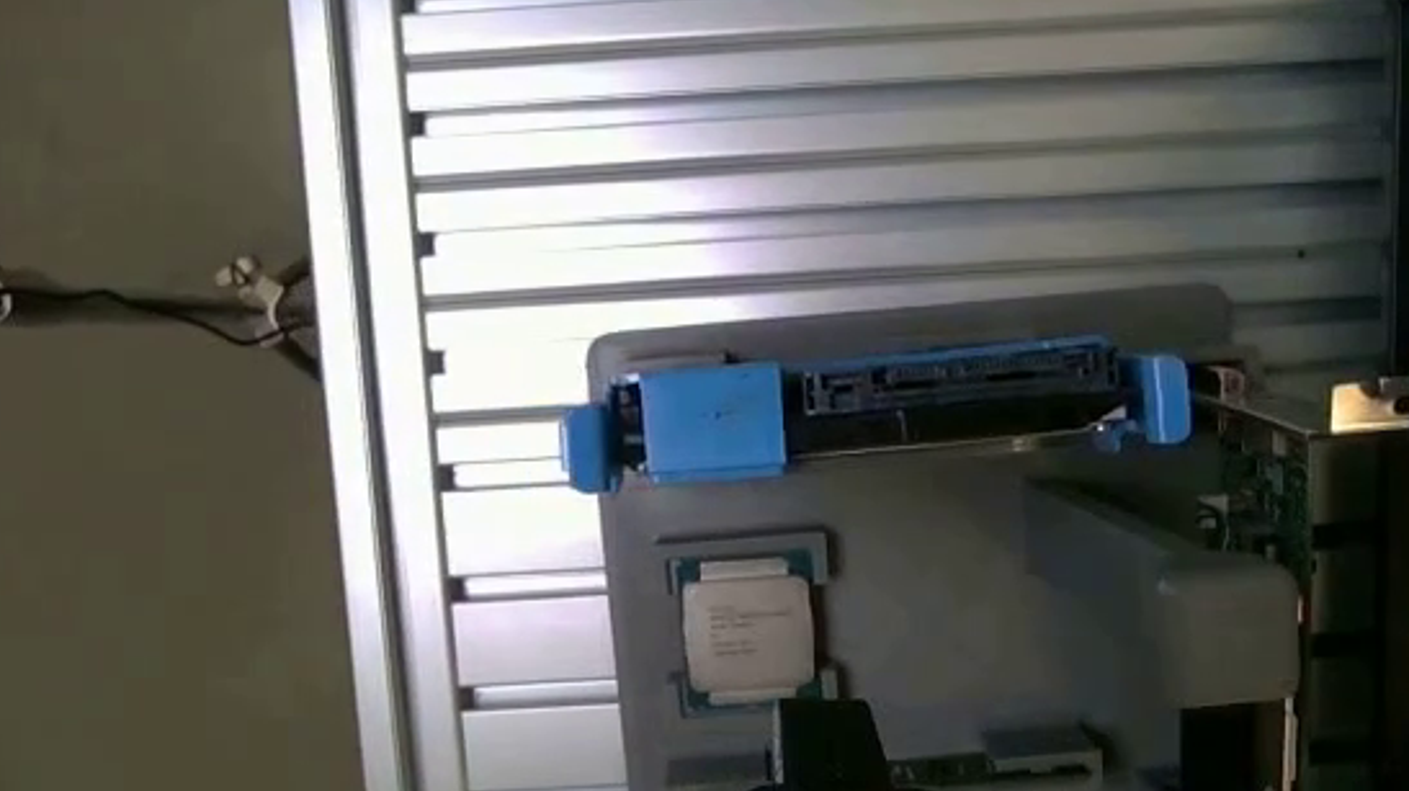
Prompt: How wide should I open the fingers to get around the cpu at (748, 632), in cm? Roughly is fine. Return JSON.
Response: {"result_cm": 4}

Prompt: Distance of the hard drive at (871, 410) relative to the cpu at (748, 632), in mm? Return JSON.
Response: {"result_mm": 159}

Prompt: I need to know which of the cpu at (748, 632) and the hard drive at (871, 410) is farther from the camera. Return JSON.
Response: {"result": "cpu"}

